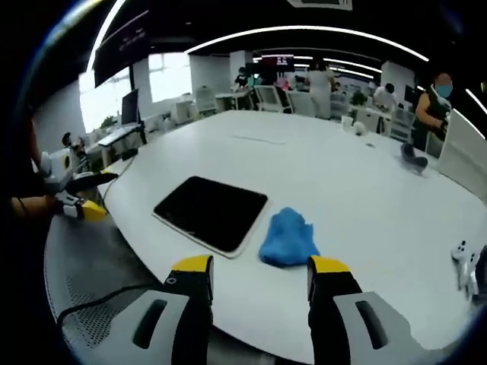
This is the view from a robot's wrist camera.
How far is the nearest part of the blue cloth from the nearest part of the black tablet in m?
Approx. 0.031 metres.
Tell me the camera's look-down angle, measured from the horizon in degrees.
Approx. 35°.
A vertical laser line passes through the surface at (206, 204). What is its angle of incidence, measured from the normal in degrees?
Approx. 1°.
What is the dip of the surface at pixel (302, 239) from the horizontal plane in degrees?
Approx. 29°.
